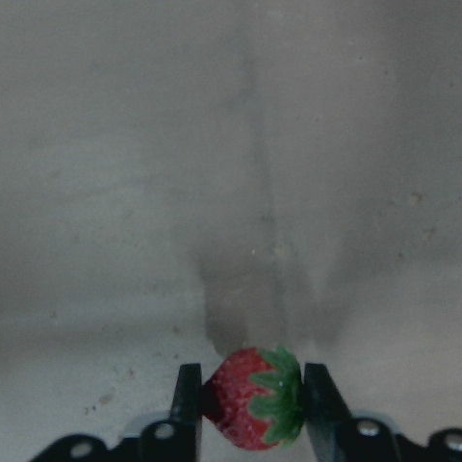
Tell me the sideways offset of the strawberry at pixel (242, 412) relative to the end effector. left: 5mm
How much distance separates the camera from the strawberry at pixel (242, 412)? 137mm
